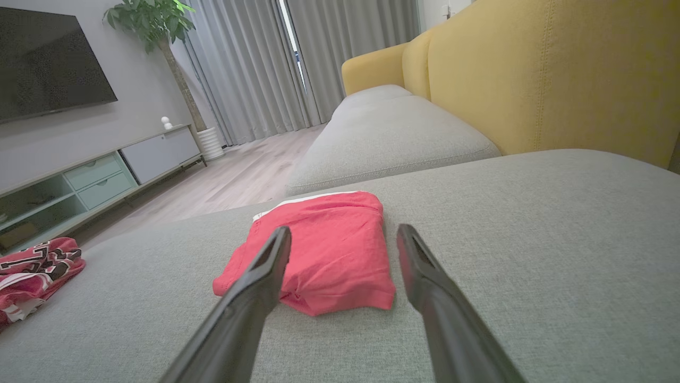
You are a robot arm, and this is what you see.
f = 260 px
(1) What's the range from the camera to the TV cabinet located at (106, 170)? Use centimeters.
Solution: Somewhere near 191.4 centimeters.
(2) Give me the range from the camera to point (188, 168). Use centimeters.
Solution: 313.0 centimeters, roughly.
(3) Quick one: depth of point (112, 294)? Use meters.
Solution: Approximately 0.332 meters.
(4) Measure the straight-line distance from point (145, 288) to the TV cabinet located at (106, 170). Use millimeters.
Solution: Best guess: 2232 millimeters.
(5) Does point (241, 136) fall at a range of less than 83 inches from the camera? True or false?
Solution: False.
